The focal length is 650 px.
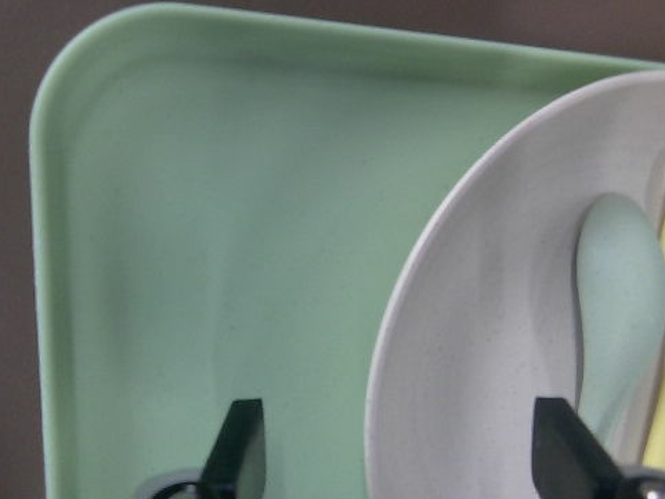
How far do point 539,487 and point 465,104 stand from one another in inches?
4.80

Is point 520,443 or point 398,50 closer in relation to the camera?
point 398,50

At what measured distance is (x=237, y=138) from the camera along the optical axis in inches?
7.69

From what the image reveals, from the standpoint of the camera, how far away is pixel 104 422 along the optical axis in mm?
195

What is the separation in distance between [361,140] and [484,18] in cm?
5.7

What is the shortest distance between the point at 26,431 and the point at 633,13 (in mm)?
240

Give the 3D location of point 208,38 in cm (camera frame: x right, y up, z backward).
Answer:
(-3.6, 6.0, -18.9)

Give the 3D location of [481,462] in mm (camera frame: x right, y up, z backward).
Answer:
(52, -75, -223)

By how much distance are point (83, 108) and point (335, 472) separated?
0.453 feet

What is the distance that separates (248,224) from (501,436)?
115 mm

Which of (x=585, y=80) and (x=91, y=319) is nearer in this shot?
(x=91, y=319)

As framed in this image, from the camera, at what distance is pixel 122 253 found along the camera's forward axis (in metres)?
0.192

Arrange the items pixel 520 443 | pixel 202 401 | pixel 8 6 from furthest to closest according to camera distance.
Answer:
pixel 520 443, pixel 202 401, pixel 8 6

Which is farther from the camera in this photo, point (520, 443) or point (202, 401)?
point (520, 443)

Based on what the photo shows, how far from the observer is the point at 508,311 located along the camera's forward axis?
0.220m

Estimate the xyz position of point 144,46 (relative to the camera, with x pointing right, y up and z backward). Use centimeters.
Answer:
(-5.3, 5.7, -18.7)

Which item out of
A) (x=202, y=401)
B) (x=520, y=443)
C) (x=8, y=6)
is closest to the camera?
(x=8, y=6)

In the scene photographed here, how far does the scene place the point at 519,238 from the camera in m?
0.216

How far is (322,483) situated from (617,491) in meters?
0.126

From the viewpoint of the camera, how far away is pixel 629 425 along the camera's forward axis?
23.7 centimetres

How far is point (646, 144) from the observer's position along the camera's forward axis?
0.217 m

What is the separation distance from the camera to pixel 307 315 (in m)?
0.207

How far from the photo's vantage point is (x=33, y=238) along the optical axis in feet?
0.614
